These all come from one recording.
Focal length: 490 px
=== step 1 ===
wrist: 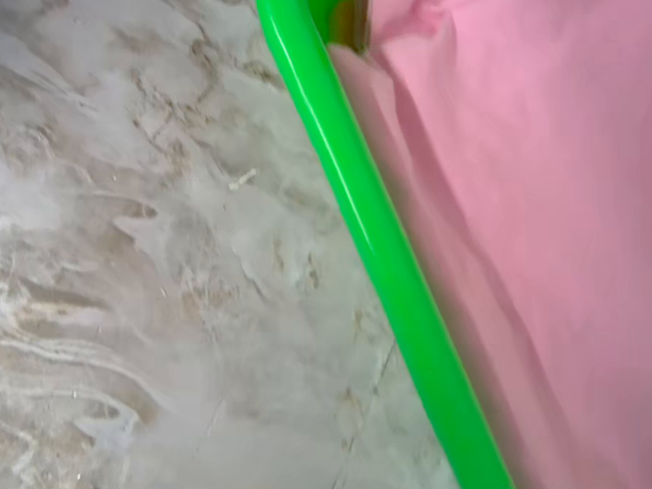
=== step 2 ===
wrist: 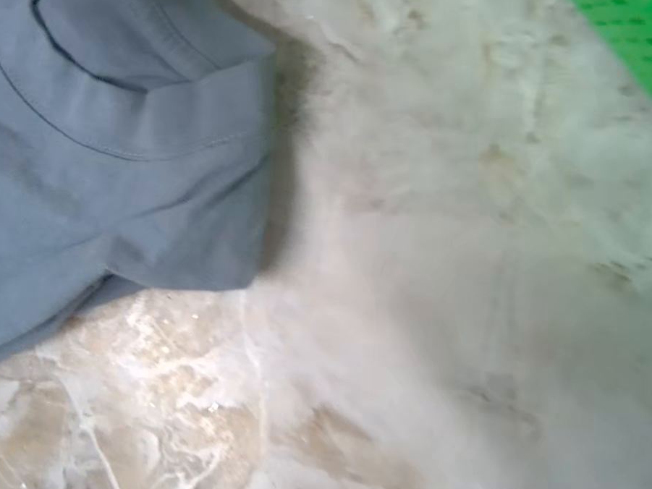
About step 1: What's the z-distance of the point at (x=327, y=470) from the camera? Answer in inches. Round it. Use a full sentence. The camera is separated from the point at (x=327, y=470) by 10 in.
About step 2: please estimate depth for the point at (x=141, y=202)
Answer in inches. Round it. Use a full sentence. The camera is separated from the point at (x=141, y=202) by 7 in.
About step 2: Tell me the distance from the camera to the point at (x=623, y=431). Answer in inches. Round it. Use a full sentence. The depth of the point at (x=623, y=431) is 7 in.
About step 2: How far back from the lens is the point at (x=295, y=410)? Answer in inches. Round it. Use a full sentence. The point at (x=295, y=410) is at a depth of 8 in.
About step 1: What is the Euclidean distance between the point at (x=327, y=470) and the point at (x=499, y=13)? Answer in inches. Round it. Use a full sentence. Between the point at (x=327, y=470) and the point at (x=499, y=13), the distance is 9 in.
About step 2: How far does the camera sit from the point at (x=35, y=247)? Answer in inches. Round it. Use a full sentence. Measured from the camera, the point at (x=35, y=247) is 8 in away.
